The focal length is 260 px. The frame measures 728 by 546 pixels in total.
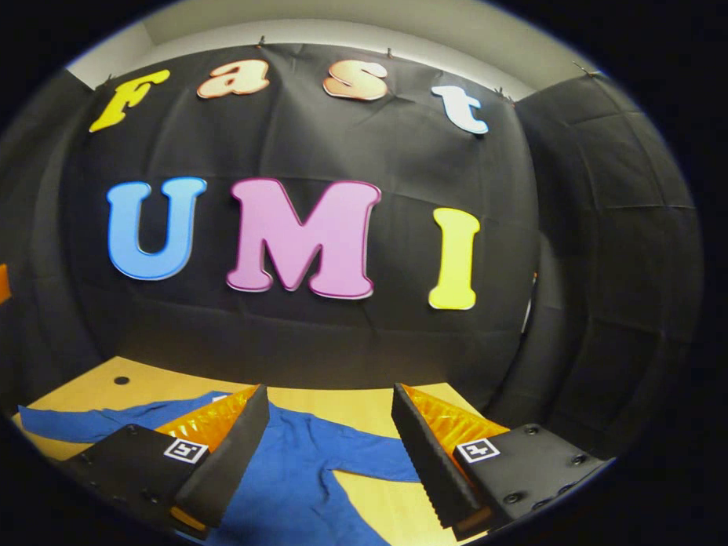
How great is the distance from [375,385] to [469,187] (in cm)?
74.8

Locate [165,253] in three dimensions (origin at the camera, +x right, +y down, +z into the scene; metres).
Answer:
(-0.509, -0.063, 0.494)

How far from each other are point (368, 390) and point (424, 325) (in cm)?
27.8

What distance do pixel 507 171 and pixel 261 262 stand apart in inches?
35.45

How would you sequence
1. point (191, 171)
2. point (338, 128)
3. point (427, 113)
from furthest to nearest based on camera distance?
1. point (427, 113)
2. point (338, 128)
3. point (191, 171)

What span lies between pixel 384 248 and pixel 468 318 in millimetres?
367

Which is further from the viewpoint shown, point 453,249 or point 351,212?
point 453,249

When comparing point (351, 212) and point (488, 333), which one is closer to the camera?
point (351, 212)

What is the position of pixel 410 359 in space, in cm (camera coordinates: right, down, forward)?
(14.5, 28.8, 69.4)

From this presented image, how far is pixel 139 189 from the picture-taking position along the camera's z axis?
17.05 inches

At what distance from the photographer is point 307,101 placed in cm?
55.2

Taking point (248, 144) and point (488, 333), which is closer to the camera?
point (248, 144)

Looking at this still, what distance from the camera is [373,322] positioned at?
0.646 meters

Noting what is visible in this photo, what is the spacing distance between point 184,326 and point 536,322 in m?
1.144

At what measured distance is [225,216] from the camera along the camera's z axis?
532 mm

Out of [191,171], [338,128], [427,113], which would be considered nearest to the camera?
[191,171]

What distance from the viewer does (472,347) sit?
74.1 centimetres

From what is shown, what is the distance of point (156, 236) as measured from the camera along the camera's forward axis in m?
0.484

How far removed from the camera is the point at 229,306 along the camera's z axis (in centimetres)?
56.2

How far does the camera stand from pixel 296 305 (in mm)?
598

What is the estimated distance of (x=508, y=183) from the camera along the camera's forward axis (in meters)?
0.740

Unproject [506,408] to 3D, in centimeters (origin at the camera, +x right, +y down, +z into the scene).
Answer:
(58.6, 58.0, 71.9)

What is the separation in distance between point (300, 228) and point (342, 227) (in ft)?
0.334
